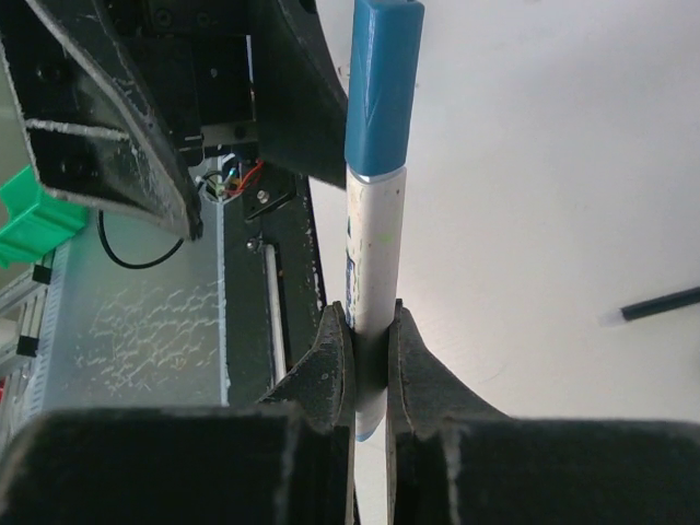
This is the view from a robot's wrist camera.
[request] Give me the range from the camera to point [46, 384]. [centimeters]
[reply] Estimated at 66.3 cm.
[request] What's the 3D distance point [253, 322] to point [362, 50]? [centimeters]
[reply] About 41.5 cm apart.
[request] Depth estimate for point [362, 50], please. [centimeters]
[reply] Point [362, 50] sits about 8.2 cm away.
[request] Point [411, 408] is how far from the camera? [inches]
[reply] About 3.0 in from the camera.
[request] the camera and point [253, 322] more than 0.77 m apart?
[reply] no
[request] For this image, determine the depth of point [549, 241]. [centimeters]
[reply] I'd say 33.3 cm.
